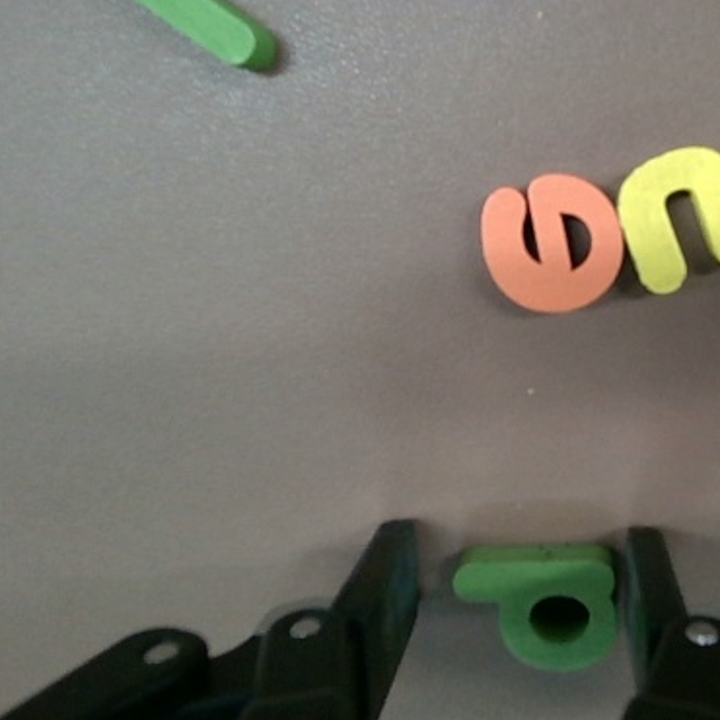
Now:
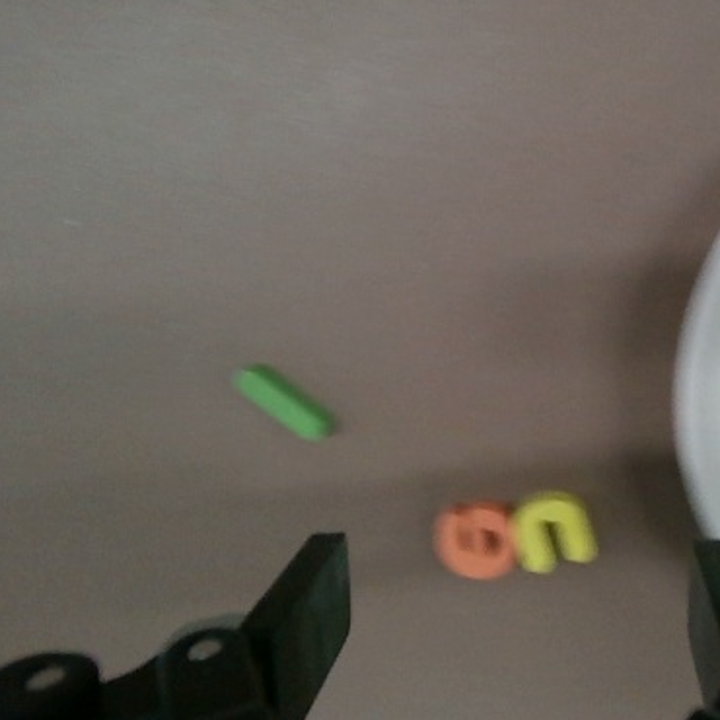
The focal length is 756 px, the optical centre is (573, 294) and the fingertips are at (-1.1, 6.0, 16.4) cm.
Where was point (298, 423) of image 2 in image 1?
[214, 35]
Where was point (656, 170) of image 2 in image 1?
out of view
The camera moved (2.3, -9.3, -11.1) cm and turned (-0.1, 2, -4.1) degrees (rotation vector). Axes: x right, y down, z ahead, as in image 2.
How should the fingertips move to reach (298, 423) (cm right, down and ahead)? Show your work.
In image 1: (214, 35)
Lens distortion: small
With the camera's turn undone = (214, 35) rotated by (0.1, -2, 4.1) degrees = (201, 3)
Shift in y = 3 - 423 = -420 px
Pixels from centre = 3 - 294 = -291 px
Depth = (focal length * move down - pixels from centre * move ahead) / shift = (756 * (-9.3) - (-291) * (-11.1)) / (-420) = (-7030.8 - 3230.1) / (-420) = -10260.9 / (-420) = 24.4 cm
Right of the camera = (x - centre x) * depth / focal length = (298 - 573) * 24.4 / 756 = -8.9 cm
Down from the camera = (y - centre y) * depth / focal length = (423 - 294) * 24.4 / 756 = 4.2 cm
Offset = (right, down, depth) - fingertips = (-8.9, 4.2, 24.4) - (-1.1, 6.0, 16.4) = (-7.8, -1.8, 8.0) cm
If I closed now, would that point be between the fingertips? no
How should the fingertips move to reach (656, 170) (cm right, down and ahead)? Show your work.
In image 1: out of view, so can't triangulate
Depth by eye: about 23.7 cm
Right of the camera = (x - centre x) * depth / focal length = (656 - 573) * 23.7 / 756 = 2.6 cm
Down from the camera = (y - centre y) * depth / focal length = (170 - 294) * 23.7 / 756 = -3.9 cm
Offset = (right, down, depth) - fingertips = (2.6, -3.9, 23.7) - (-1.1, 6.0, 16.4) = (3.7, -9.9, 7.3) cm
If I closed now, would that point be between the fingertips? no
